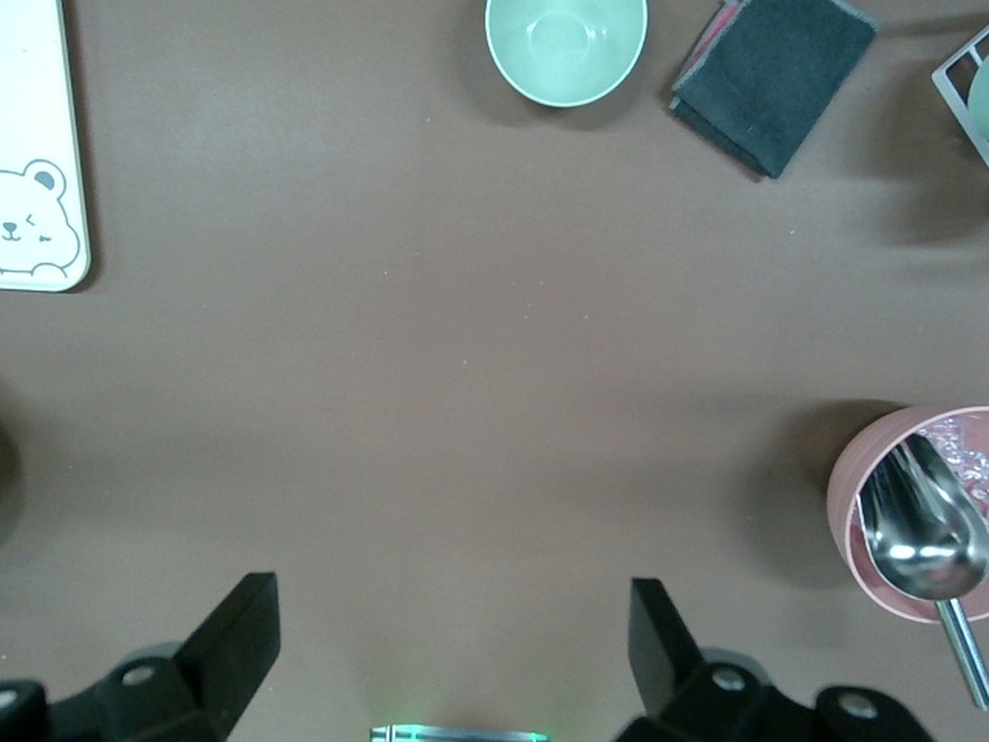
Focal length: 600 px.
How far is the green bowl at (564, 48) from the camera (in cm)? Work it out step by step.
True size ~ 11.4 cm
Edge pixels: (490, 54), (640, 54)
Size in pixels = 640 - 490 = 150 px
Depth = focal length * true size / size in pixels = 600 * 11.4 / 150 = 45.6 cm
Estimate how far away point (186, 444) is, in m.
0.568
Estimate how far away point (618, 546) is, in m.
0.593
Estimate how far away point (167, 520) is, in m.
0.586
